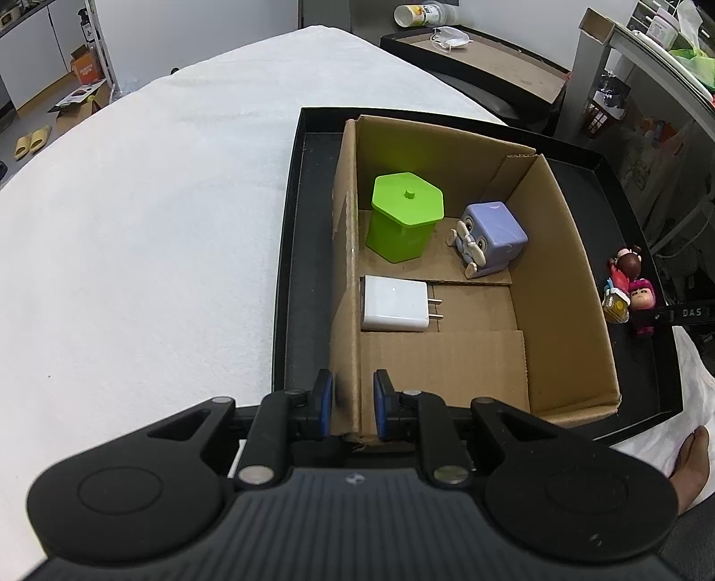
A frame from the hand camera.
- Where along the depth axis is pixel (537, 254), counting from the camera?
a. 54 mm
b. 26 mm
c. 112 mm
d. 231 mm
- d. 231 mm
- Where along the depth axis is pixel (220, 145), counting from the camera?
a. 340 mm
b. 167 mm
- a. 340 mm
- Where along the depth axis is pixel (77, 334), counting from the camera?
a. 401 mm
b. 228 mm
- b. 228 mm
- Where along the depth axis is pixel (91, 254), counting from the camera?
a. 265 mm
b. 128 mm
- a. 265 mm
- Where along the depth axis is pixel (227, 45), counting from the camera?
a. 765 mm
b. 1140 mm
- b. 1140 mm
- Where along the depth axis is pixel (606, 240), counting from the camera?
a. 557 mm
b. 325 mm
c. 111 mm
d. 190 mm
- b. 325 mm
